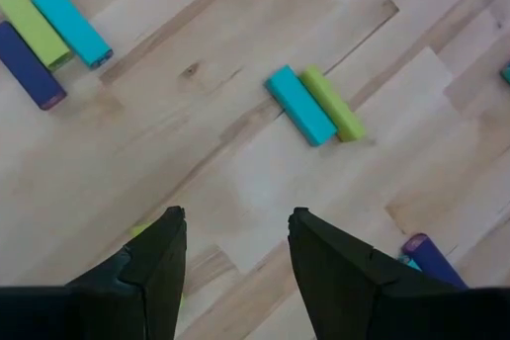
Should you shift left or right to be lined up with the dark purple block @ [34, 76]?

The dark purple block @ [34, 76]? left.

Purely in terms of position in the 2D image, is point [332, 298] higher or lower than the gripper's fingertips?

Point [332, 298] is lower in the 2D image.

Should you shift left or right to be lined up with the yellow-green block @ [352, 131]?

The yellow-green block @ [352, 131]? right.

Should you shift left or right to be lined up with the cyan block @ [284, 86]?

The cyan block @ [284, 86]? right.

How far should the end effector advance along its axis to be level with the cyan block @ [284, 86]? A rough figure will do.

Roughly 19 cm.

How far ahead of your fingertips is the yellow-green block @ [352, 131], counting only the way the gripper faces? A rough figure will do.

About 18 cm.

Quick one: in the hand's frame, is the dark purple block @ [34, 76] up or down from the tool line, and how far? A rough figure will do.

3 cm up.

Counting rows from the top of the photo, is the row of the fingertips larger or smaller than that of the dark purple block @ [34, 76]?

The row number is larger for the fingertips.

